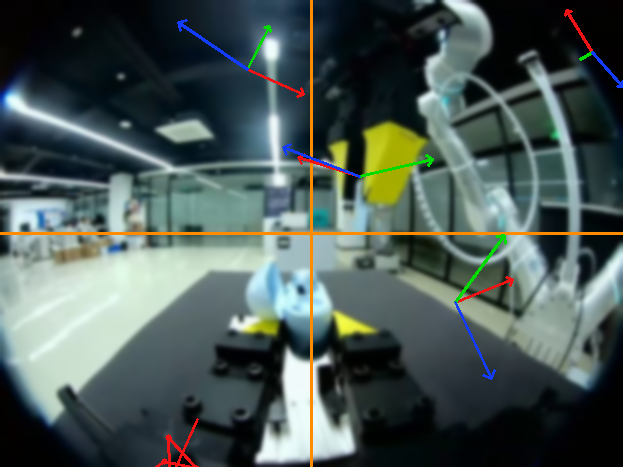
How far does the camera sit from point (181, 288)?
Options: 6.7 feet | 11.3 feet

6.7 feet

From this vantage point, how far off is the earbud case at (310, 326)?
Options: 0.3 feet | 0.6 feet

0.3 feet

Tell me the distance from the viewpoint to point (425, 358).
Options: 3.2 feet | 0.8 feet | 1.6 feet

0.8 feet

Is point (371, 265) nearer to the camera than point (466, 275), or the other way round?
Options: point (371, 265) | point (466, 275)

point (466, 275)

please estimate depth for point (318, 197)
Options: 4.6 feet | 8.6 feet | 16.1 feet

16.1 feet

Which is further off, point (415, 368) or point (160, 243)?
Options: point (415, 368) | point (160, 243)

point (160, 243)

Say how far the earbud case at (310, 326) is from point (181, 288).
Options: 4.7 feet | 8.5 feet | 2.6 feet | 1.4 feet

8.5 feet

